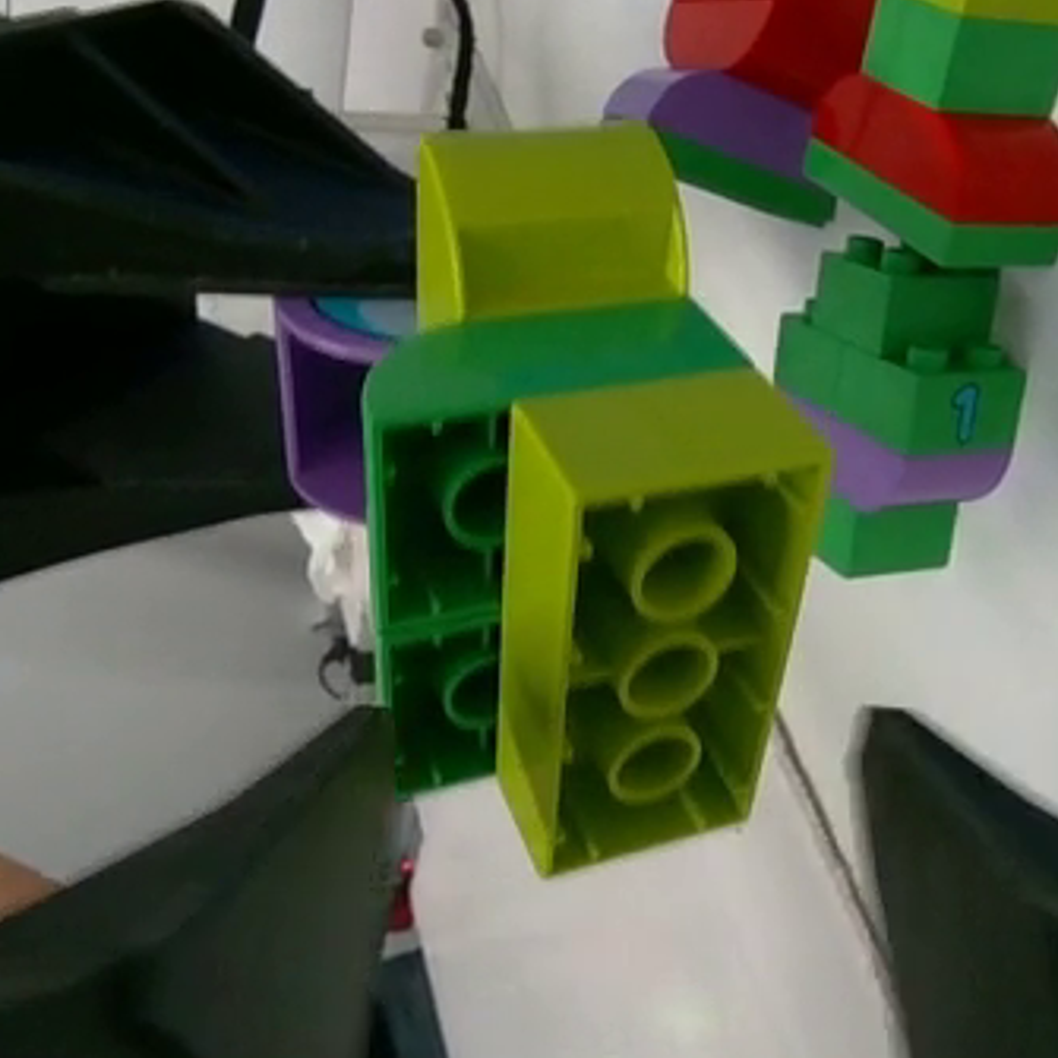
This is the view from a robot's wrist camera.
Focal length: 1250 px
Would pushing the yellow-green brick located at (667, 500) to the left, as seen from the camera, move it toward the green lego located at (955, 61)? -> No
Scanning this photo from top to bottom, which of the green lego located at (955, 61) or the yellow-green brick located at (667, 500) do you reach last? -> The yellow-green brick
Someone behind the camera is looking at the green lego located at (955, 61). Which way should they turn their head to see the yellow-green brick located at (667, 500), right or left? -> Left
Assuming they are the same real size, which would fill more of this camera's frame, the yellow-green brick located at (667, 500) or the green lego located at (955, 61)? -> The yellow-green brick
